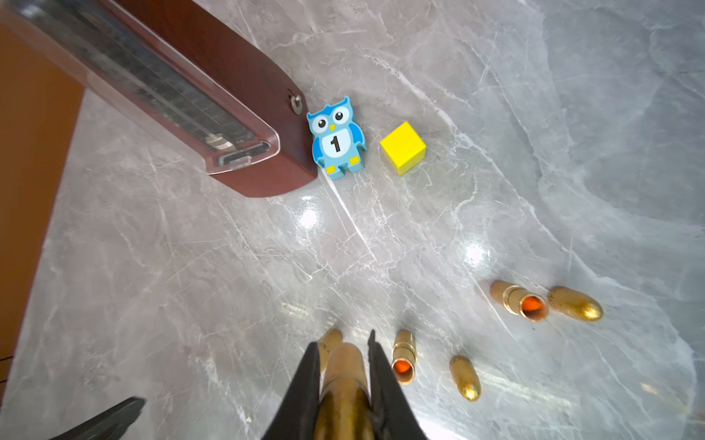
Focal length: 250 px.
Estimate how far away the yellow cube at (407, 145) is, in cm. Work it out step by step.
Real size ≈ 3.2 cm
Edge pixels: (389, 160), (419, 136)
Apparent size = √((419 - 389)² + (160 - 136)²) = 38 px
Depth = focal length · real size / apparent size = 250 · 3.2 / 38 = 21.1 cm
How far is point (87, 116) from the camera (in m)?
0.381
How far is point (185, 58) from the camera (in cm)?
13.6
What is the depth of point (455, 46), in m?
0.246
